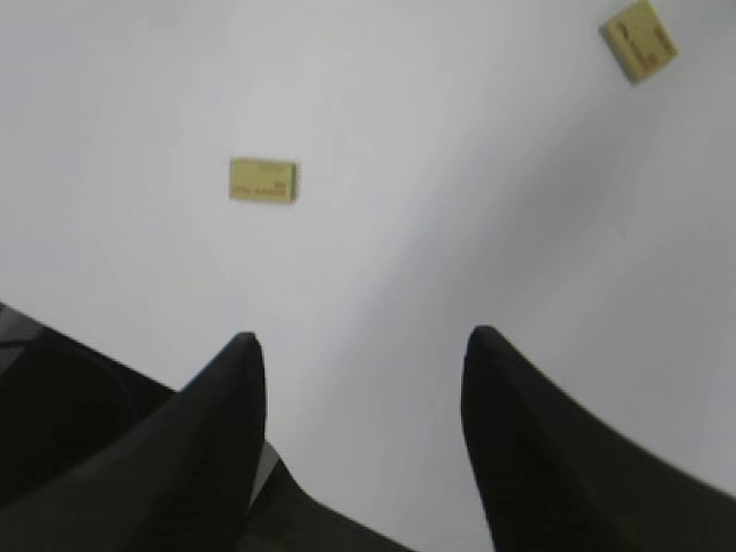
Tell me whether the hand should shift up or down, as the wrist camera sees it, to point at the eraser @ <637, 37>.
(A) down
(B) up
B

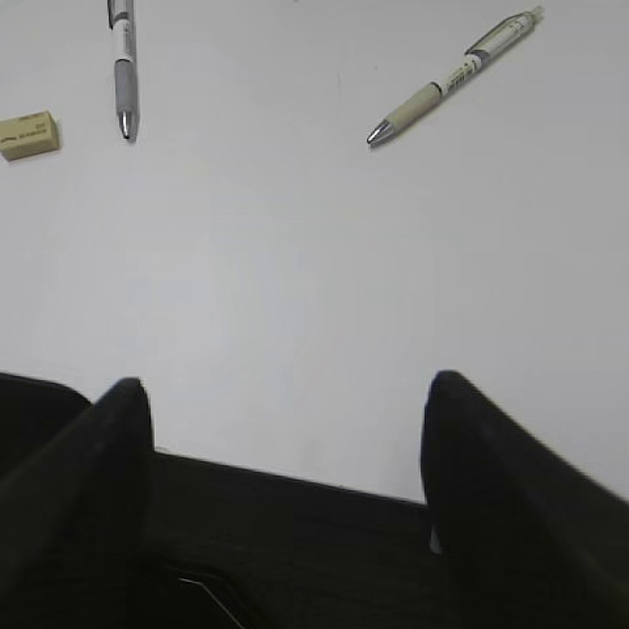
Tell me whether the hand should shift up or down, as the wrist camera sees it, to point at the pen @ <519, 25>.
(A) up
(B) down
A

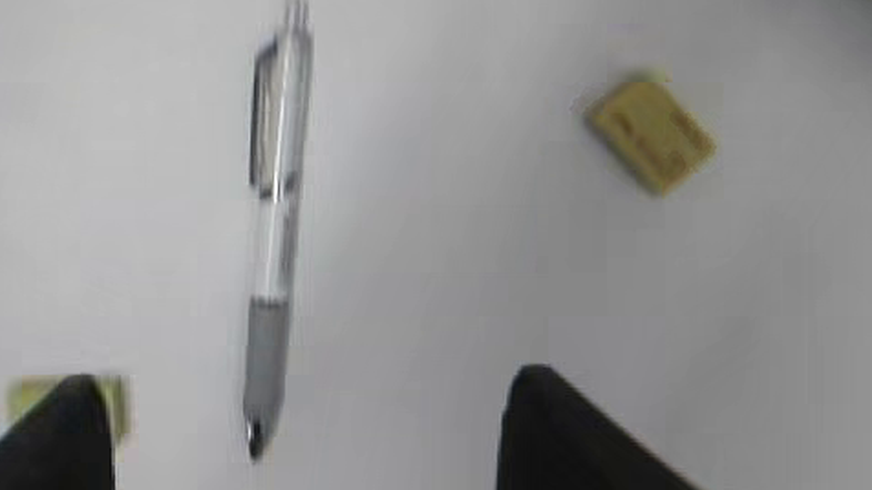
Tell me whether the hand should shift up or down, as the wrist camera sees it, to point at the grey-and-white pen @ <284, 63>.
(A) up
(B) down
A

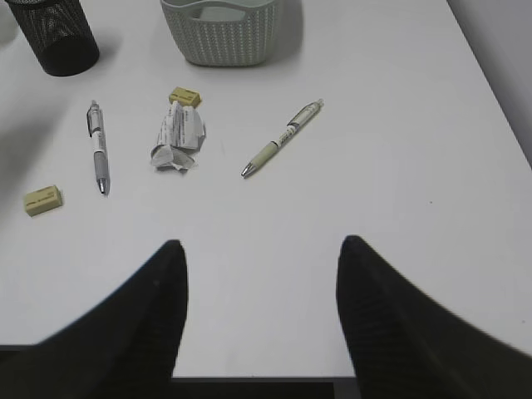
Tell me whether the hand should shift up or down, as the wrist camera sees it, to point at the basket @ <214, 32>.
(A) down
(B) up
B

